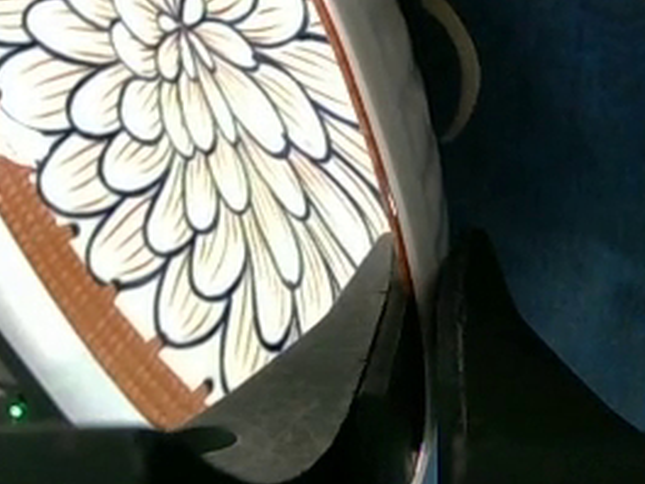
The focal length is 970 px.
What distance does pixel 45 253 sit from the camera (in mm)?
269

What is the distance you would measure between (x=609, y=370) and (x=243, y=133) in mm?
94

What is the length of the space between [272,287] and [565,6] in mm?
118

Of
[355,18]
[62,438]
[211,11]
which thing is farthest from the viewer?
[211,11]

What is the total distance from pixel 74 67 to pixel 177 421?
9.1 cm

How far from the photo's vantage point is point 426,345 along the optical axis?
0.098 m

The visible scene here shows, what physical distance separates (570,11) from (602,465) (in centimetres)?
10.0

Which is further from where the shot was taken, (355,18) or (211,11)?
(211,11)

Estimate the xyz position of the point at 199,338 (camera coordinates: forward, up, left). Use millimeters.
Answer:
(249, -23, 29)

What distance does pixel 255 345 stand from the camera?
23.4 cm

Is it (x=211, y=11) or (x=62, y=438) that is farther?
(x=211, y=11)

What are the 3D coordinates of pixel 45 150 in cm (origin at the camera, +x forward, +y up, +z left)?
(26.0, 2.4, 7.0)

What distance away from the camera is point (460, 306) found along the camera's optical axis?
0.354 ft

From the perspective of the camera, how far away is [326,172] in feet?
0.606

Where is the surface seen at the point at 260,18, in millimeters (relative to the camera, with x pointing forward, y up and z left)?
(178, 41, 11)

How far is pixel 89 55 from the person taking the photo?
24.2 centimetres

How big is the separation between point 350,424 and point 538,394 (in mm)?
17

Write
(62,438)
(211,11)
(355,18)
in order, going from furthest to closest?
1. (211,11)
2. (355,18)
3. (62,438)

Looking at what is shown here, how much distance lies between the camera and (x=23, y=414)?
67.3cm

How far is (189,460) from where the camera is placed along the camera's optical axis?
0.128ft

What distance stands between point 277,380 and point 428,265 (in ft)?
0.117

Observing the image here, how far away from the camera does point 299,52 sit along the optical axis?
0.565ft

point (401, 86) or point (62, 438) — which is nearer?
point (62, 438)
